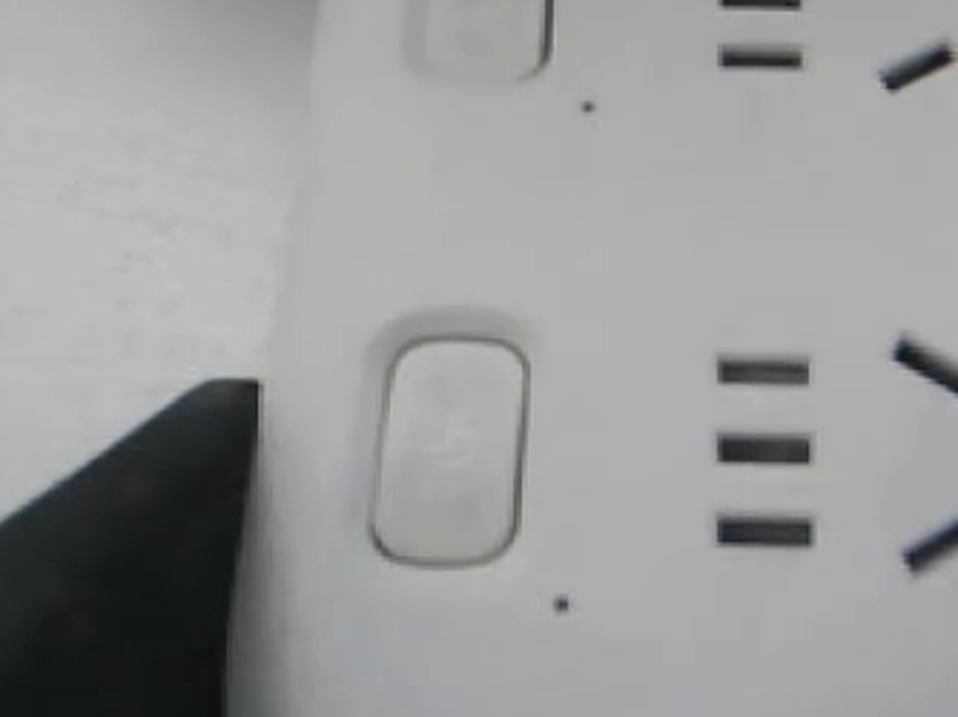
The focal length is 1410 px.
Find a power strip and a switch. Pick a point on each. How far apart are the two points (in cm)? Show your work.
Power strip: pixel (689, 569), depth ≈ 10.7 cm
Switch: pixel (448, 483), depth ≈ 11.0 cm
Offset across the image ≈ 2.0 cm
Depth offset = 11.0 - 10.7 = 0.3 cm
Total distance = √(offset across the image² + depth offset²) = √(2.0² + 0.3²) = 2.0 cm
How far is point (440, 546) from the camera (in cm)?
10.8
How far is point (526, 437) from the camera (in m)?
0.111
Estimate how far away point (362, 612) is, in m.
0.106
